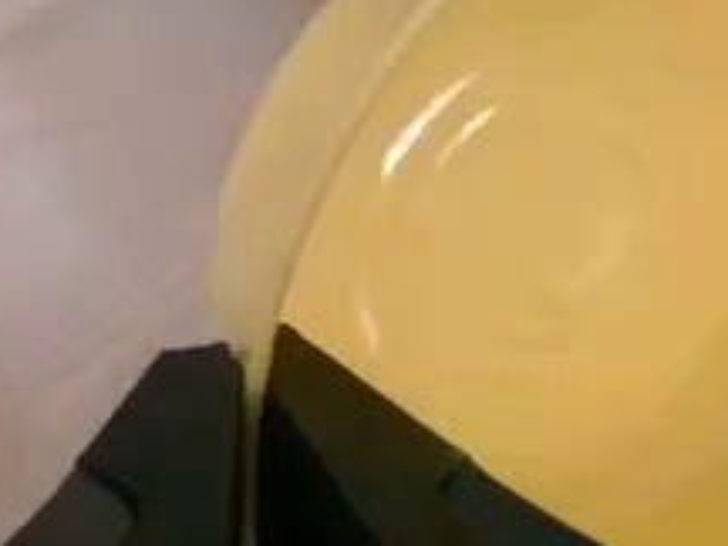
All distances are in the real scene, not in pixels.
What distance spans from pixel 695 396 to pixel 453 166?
0.05m

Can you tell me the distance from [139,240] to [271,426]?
0.16 meters

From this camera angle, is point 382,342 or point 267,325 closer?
point 267,325

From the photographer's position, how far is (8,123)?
0.23m

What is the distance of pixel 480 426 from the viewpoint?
0.15 meters

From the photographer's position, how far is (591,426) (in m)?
0.16

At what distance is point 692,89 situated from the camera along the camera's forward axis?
0.15m

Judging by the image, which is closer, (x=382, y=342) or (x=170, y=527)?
(x=170, y=527)

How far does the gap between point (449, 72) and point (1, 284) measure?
0.466 feet

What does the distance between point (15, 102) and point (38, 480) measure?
88mm

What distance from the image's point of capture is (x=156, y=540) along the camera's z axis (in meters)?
0.07

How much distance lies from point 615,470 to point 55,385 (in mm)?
134

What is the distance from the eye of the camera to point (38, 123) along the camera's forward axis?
23.5 cm

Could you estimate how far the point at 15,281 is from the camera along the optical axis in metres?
0.24

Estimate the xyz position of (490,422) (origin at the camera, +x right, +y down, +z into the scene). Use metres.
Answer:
(0.015, 0.019, 0.152)

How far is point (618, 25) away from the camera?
14.2 cm

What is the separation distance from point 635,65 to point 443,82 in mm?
25

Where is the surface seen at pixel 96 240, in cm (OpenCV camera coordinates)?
(-6.0, -0.7, 24.0)

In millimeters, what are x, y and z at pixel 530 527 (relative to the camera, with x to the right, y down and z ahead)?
(9, 15, 71)

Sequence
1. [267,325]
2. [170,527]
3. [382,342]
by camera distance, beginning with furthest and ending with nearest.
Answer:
[382,342], [267,325], [170,527]

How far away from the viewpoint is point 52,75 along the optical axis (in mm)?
234

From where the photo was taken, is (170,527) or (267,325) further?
(267,325)

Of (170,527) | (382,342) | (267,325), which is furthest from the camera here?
(382,342)
